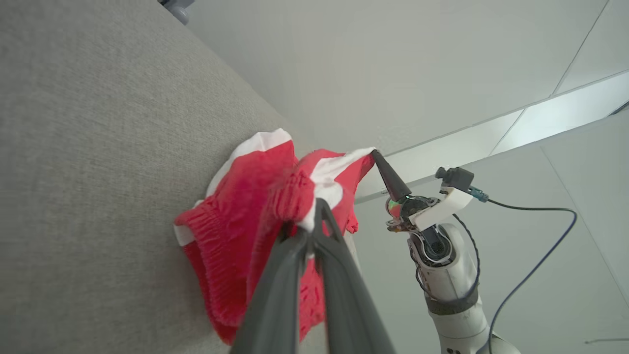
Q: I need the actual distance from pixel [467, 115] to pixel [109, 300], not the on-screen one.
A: 1353 mm
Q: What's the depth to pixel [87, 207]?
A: 126 mm
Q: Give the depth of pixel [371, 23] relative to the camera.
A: 615 mm
